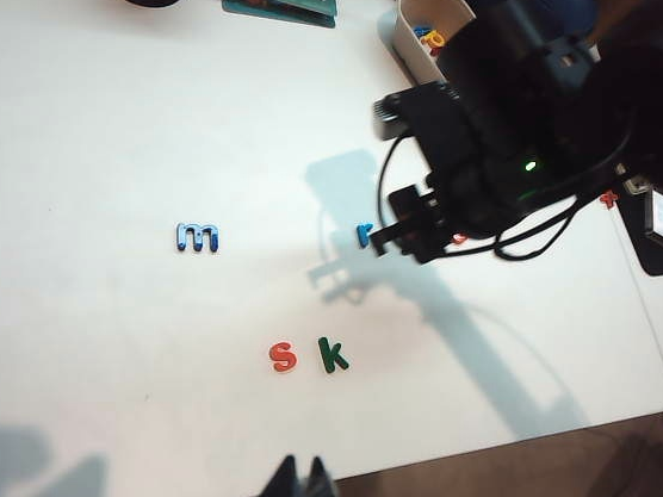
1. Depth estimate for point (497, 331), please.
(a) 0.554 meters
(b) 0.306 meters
(a)
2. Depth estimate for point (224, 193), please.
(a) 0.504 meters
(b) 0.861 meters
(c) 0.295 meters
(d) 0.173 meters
(a)
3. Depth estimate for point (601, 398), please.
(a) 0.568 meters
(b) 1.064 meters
(a)
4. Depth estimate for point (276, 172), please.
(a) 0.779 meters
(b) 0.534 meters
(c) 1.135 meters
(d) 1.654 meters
(b)
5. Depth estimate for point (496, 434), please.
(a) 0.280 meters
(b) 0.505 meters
(b)
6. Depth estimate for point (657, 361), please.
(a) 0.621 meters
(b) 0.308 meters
(a)
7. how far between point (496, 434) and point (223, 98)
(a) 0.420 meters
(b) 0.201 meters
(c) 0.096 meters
(a)
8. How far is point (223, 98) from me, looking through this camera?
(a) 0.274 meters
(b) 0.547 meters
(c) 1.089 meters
(b)
